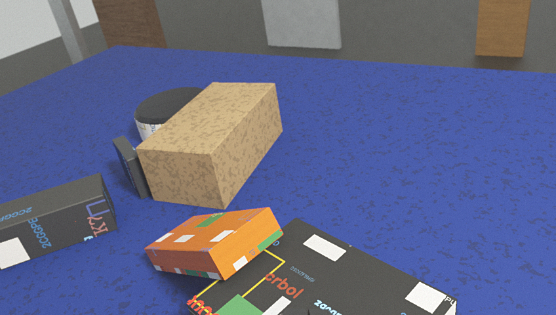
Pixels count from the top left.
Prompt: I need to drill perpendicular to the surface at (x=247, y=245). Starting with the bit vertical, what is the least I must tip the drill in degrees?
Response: 62°

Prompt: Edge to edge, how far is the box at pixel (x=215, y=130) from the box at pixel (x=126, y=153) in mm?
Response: 6 mm

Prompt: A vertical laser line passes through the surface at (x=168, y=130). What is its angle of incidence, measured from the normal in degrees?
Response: 0°

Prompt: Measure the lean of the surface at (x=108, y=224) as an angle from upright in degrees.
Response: 0°

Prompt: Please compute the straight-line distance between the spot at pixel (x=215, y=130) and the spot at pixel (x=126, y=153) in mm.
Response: 82 mm

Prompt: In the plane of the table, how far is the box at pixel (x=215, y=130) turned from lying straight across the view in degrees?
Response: 68°

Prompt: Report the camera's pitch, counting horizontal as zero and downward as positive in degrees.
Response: 31°

